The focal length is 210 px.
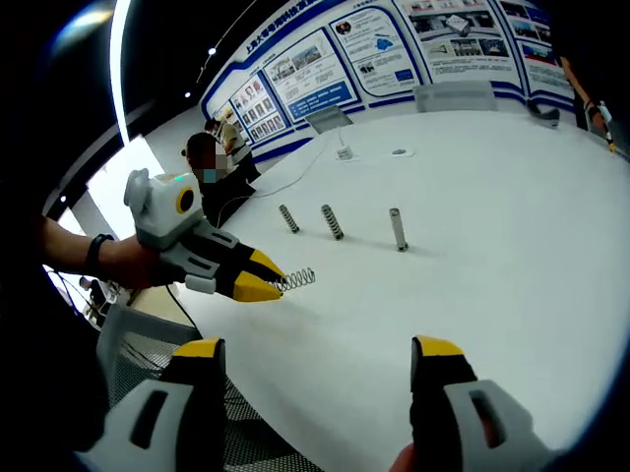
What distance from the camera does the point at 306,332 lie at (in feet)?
0.714

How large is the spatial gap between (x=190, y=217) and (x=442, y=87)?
1.112 meters

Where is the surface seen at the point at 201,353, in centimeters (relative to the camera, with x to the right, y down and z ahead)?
(-6.1, 5.7, 8.4)

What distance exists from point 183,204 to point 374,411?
9.99 inches

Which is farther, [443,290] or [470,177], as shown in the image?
[470,177]

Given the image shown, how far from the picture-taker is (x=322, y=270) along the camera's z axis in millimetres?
284

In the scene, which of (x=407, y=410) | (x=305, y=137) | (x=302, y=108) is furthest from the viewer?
(x=305, y=137)

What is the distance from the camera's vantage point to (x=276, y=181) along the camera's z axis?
73.8 centimetres

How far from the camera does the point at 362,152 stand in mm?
595

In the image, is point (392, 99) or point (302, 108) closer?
point (392, 99)

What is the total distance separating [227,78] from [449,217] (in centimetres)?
402.4

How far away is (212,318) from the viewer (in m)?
0.305

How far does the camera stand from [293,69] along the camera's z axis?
1.941 metres

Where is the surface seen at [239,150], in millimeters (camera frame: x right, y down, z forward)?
(-980, -1144, 2244)

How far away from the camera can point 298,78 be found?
79.85 inches

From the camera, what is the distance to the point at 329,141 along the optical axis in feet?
3.053

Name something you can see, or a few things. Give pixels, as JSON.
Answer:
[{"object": "loose spring", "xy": [297, 278]}]

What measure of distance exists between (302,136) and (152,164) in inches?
127.55
